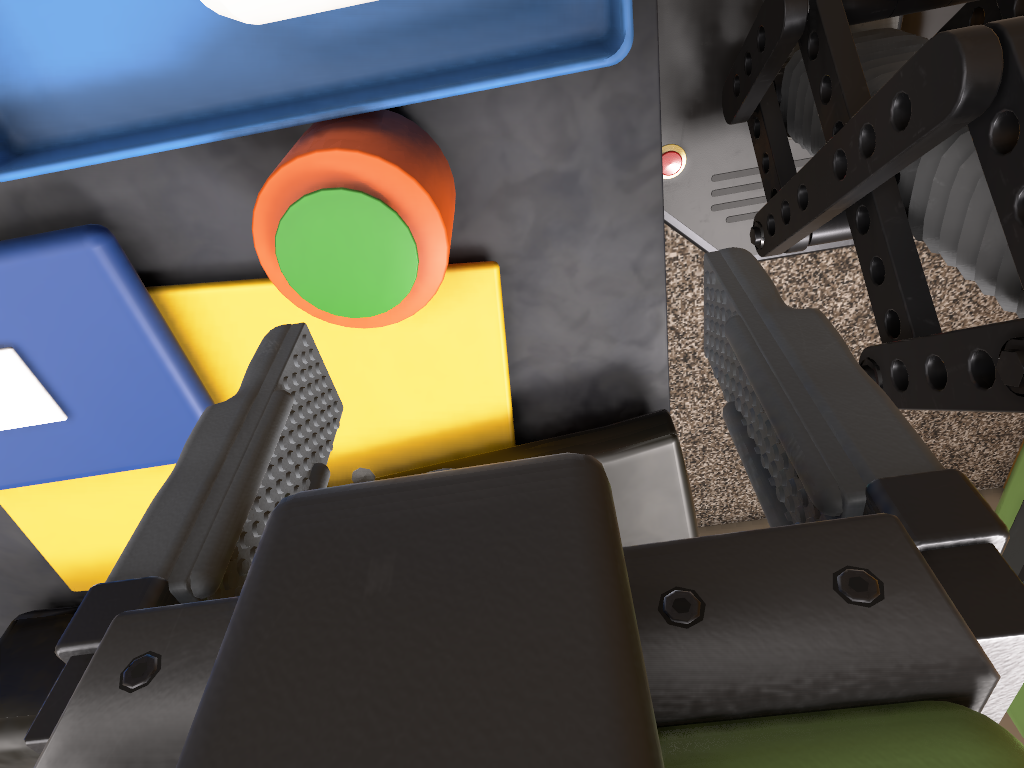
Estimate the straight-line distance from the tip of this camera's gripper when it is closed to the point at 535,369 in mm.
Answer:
303

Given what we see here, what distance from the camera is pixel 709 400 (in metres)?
1.45

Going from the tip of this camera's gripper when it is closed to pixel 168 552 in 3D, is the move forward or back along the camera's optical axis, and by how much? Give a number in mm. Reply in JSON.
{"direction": "back", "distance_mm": 59}

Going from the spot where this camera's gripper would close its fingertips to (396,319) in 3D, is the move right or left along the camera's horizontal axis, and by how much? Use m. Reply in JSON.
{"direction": "left", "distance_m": 0.061}

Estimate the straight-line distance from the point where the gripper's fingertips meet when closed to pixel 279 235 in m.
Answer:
0.18

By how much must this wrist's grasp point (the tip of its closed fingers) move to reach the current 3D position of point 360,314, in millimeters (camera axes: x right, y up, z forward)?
(-76, 23, 165)

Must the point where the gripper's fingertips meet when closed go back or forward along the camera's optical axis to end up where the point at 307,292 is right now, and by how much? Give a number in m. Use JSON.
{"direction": "forward", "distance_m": 0.156}

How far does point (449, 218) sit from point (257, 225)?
93mm

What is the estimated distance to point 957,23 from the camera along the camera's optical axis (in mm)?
695

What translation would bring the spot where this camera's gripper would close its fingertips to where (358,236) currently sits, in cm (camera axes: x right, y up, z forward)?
(-7.1, 5.7, 13.7)

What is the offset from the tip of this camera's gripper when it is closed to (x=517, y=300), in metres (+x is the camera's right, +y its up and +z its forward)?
(0.004, 0.044, 0.268)

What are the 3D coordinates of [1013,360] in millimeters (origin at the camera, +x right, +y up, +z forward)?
(264, 12, 334)

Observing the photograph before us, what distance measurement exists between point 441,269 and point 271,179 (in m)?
0.09

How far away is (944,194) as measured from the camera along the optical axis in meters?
0.49

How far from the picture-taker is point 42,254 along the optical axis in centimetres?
35.8

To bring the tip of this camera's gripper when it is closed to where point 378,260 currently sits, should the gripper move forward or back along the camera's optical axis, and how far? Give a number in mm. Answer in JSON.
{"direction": "forward", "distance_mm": 145}

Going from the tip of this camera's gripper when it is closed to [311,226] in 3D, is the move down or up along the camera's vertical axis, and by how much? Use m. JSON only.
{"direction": "up", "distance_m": 0.061}

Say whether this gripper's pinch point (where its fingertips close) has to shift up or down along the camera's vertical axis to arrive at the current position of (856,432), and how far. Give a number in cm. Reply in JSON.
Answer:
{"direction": "down", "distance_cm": 1.9}

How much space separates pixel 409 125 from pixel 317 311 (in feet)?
0.36

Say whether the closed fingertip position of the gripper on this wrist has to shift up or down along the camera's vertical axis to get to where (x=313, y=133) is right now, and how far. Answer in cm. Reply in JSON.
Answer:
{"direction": "up", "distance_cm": 11.2}
